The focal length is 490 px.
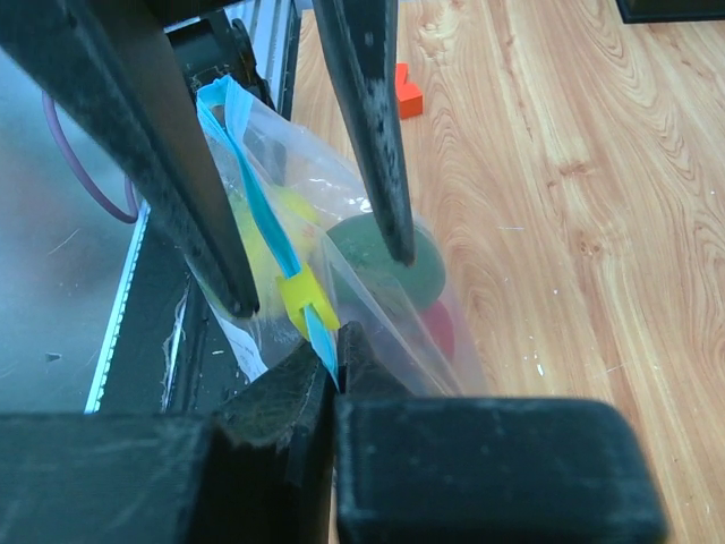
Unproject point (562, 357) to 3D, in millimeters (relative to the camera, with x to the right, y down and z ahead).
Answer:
(151, 65, 368)

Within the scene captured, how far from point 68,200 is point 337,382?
51.0cm

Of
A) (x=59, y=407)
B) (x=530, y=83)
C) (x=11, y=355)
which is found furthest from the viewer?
(x=530, y=83)

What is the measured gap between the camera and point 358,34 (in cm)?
8.2

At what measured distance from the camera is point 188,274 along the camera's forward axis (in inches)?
17.03

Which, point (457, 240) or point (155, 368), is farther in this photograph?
point (457, 240)

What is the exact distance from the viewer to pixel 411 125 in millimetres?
516

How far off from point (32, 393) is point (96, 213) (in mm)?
186

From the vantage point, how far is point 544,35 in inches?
22.71

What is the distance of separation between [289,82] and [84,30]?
0.537 metres

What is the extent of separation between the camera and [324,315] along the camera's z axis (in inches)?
4.74

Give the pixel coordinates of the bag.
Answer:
(383,266)

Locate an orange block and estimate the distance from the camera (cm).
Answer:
[408, 92], 51.3 cm

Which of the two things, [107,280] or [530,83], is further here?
[530,83]

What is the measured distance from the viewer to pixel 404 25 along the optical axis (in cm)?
61.4

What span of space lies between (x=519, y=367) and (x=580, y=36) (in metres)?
0.428

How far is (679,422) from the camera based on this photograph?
0.336m

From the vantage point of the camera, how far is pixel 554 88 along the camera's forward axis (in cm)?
52.6

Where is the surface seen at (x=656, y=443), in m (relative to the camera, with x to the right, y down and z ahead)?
(0.200, 0.117, 0.330)

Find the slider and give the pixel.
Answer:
[306,297]
